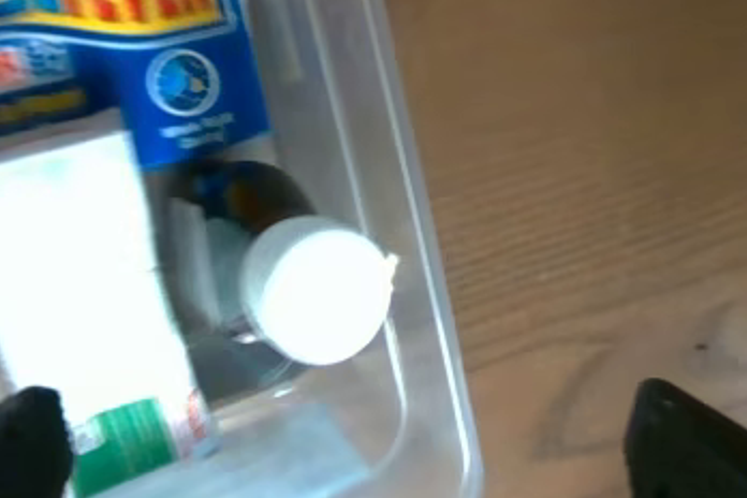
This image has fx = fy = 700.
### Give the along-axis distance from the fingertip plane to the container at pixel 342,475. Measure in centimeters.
roughly 7.6 centimeters

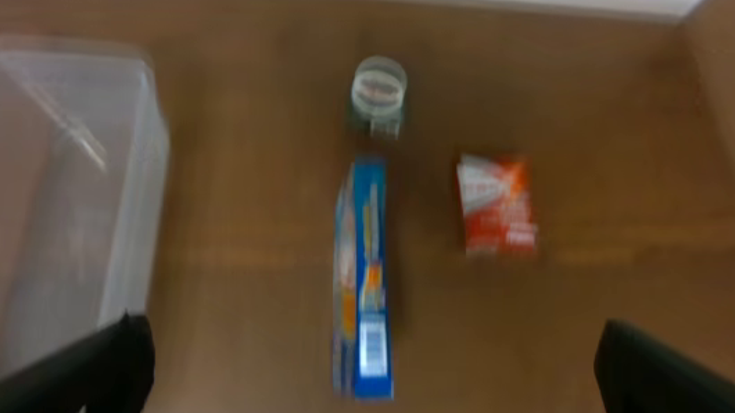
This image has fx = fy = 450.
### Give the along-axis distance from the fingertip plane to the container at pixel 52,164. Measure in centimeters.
roughly 31.4 centimeters

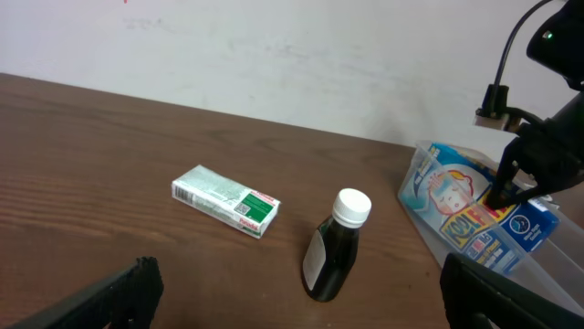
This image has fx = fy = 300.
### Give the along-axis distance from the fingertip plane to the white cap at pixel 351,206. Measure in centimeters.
roughly 13.3 centimeters

